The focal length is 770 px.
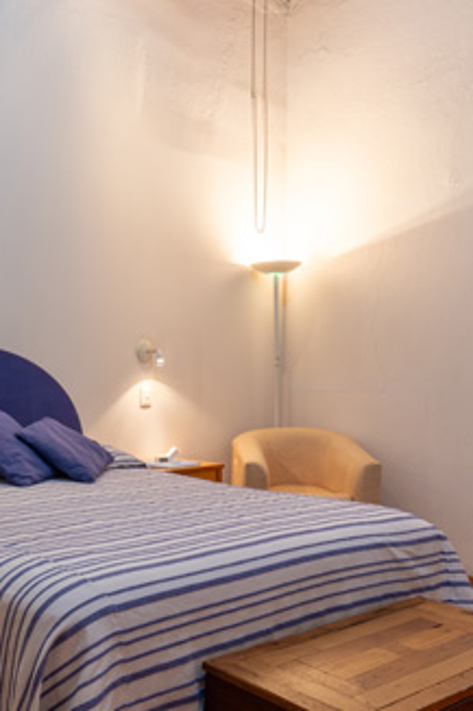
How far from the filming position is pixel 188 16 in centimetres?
464

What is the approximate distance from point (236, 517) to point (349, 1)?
3619mm

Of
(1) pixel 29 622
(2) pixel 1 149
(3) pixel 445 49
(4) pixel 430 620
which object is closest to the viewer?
(1) pixel 29 622

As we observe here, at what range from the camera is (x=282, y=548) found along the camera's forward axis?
6.58 ft

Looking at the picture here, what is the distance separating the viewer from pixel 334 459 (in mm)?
4385

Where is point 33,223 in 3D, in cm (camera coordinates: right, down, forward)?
(-102, -65, 378)

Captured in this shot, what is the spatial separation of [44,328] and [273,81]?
2.38 metres

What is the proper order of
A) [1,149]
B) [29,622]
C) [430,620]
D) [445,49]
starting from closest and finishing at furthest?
[29,622] < [430,620] < [1,149] < [445,49]

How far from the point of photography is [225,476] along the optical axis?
4693 millimetres

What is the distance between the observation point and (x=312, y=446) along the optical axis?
4538mm

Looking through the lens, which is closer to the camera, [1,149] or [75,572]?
[75,572]

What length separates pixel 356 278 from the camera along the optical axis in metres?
4.71

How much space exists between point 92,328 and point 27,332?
399 mm

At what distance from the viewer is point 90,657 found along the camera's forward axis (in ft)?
4.73

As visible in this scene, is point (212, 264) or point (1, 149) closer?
point (1, 149)

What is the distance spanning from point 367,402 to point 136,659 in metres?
3.21

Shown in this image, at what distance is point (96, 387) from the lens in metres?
4.03

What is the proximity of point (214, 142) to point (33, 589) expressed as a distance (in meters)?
3.64

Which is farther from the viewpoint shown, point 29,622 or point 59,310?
point 59,310

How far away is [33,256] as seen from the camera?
12.4ft

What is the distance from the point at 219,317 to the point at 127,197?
938 millimetres

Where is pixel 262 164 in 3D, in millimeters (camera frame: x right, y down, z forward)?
(138, -1194, 5037)

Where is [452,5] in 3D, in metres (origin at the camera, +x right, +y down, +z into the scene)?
(1.08, -1.80, 4.31)
